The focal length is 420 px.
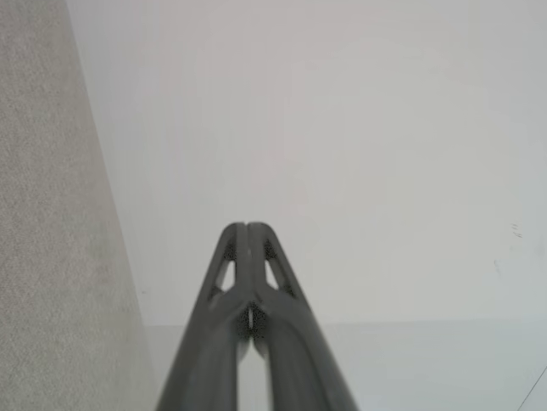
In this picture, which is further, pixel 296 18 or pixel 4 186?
pixel 296 18

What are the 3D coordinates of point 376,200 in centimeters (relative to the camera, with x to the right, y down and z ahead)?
(16.0, -0.8, 65.6)

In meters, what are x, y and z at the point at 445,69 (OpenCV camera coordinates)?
(0.225, -0.178, 0.550)

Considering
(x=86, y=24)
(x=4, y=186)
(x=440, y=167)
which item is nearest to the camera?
(x=4, y=186)

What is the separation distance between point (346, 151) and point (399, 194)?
0.114m

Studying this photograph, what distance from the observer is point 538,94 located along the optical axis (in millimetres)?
569

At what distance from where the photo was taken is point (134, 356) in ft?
1.558

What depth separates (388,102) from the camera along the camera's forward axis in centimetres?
57.4

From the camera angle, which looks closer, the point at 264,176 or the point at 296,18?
the point at 296,18

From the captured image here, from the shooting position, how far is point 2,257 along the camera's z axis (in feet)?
0.718

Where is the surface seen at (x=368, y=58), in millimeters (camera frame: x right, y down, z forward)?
(123, -191, 542)

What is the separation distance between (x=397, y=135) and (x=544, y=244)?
0.335 m

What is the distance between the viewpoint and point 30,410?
0.789 ft

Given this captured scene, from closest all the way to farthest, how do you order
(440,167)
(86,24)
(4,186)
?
1. (4,186)
2. (86,24)
3. (440,167)

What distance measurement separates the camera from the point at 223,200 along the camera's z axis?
2.157ft

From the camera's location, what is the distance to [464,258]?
713 mm

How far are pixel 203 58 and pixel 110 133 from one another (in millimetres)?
174

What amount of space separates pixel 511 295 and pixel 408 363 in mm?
244

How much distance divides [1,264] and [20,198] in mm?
43

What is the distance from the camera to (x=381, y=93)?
0.568 metres

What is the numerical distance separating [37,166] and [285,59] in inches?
14.29

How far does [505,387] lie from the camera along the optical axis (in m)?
0.922

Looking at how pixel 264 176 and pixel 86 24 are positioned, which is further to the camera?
pixel 264 176
